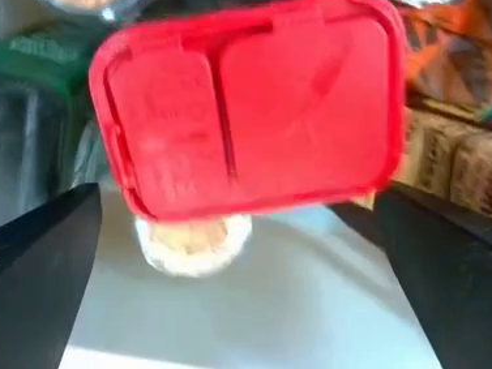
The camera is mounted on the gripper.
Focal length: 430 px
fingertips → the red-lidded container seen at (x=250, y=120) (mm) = 29
